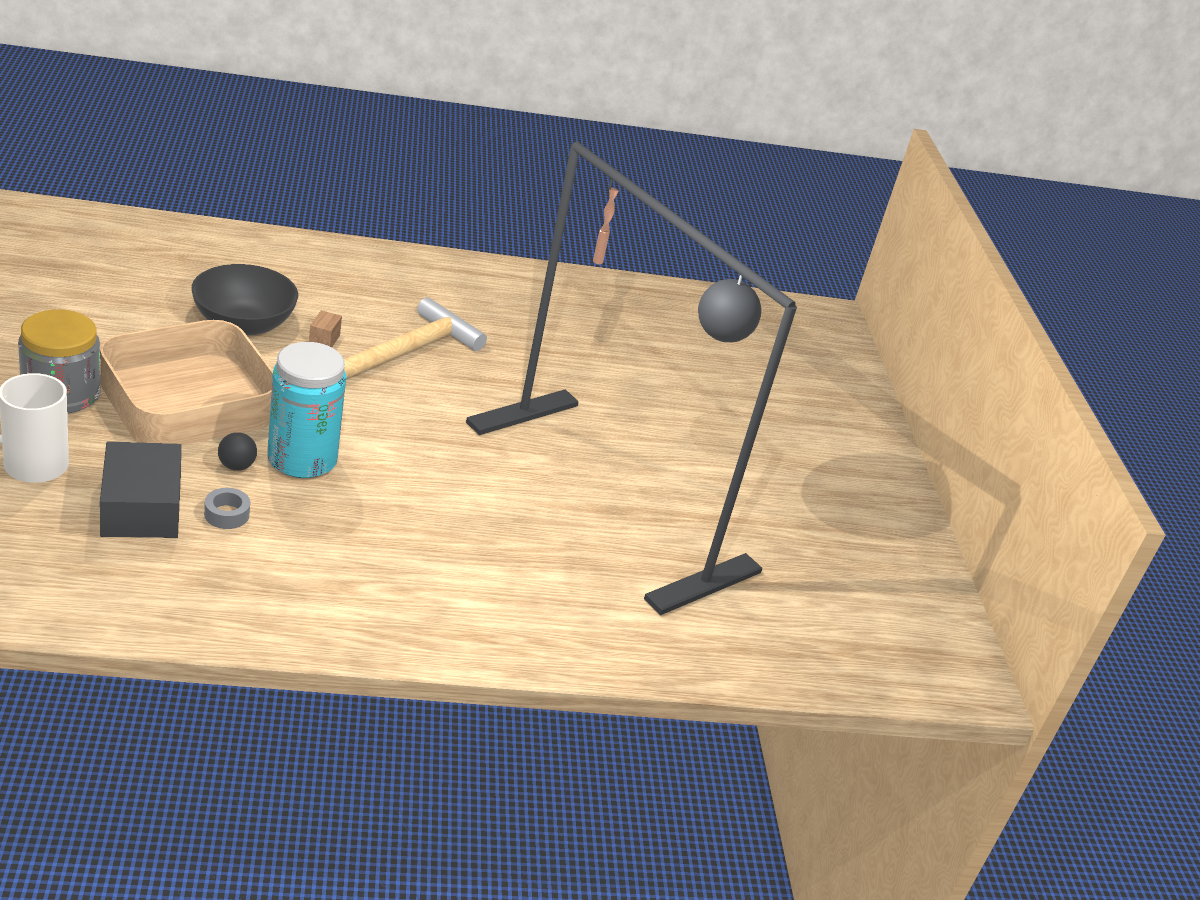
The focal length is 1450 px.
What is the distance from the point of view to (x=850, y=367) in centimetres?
214.7

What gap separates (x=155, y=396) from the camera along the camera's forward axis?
1.769 metres

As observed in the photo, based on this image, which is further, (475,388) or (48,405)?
(475,388)

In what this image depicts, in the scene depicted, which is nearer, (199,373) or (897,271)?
(199,373)

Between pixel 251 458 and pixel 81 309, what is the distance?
0.398 m

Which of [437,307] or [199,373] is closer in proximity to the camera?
[199,373]

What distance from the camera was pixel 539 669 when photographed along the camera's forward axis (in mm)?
1528

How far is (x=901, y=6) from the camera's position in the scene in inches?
175.73

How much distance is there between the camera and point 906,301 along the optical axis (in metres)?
2.109

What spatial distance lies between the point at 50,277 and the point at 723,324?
0.969 meters

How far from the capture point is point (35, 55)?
4190 mm

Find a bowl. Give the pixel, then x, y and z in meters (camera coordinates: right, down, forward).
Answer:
(245,296), at (-0.481, -0.208, 1.966)

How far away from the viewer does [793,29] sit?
4.468 metres

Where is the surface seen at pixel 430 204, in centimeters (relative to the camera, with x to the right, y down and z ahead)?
(-46.0, -66.6, 392.9)

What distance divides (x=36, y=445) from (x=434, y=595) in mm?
463

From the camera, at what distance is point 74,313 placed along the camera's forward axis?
5.622 feet

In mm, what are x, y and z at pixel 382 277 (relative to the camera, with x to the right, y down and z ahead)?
(-315, -250, 2097)

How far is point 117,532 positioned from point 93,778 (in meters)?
0.840
